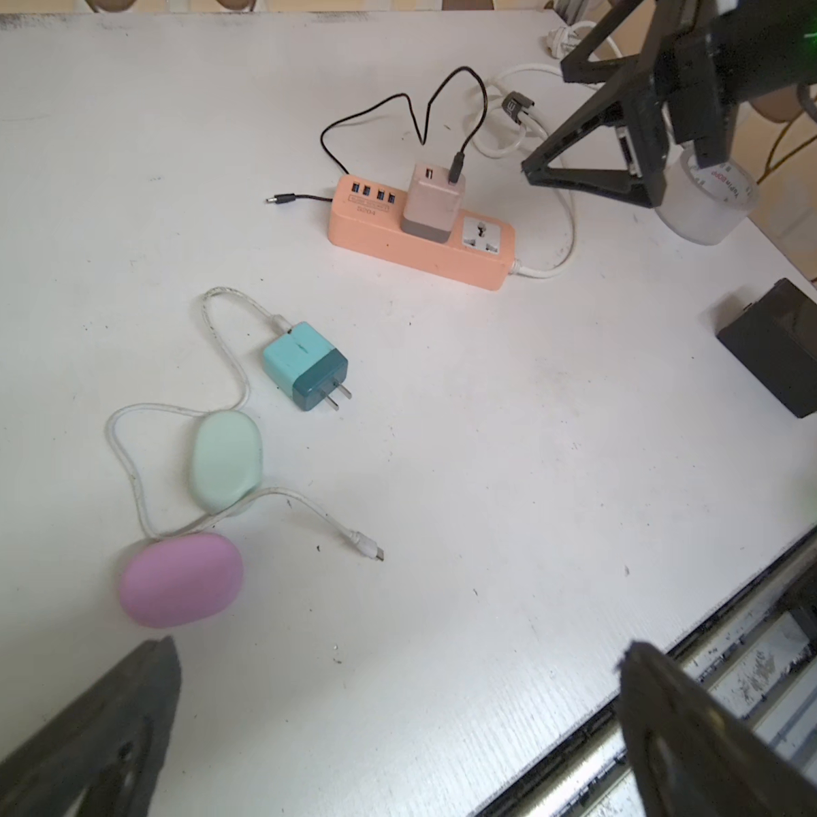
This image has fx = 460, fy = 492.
Question: What two moves in the plane normal to the approach direction would put the TCP in line with the orange power strip? (in inches)
Answer: Roughly 2.6 inches to the right and 0.8 inches up.

Question: How far laterally do the gripper fingers have to travel to be aligned with the teal charger? (in inches)
Answer: 2.3 inches to the left, approximately.

Question: Still short of the teal charger after the jaws advance 4 inches straight ahead? (yes/no)
Answer: Yes.

Question: how far do I still have to push forward to be even with the orange power strip
(in inches)
Answer: Roughly 12.9 inches.

